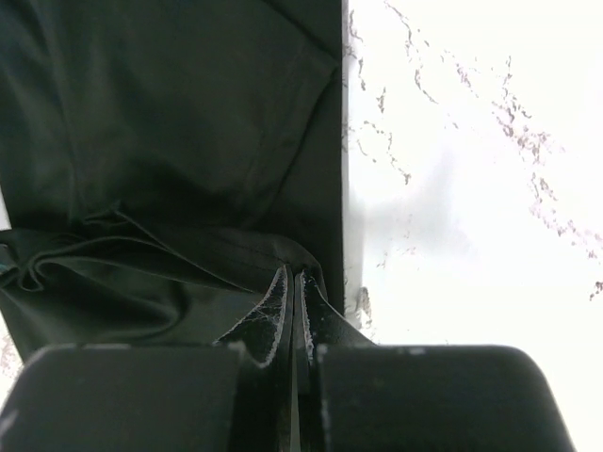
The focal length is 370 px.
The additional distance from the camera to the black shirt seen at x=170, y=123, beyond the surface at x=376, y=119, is 2.9 centimeters.
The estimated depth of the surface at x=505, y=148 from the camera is 14.2 centimeters.
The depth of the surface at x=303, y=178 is 17.0 centimeters.
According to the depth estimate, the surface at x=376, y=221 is 16.7 centimeters from the camera.
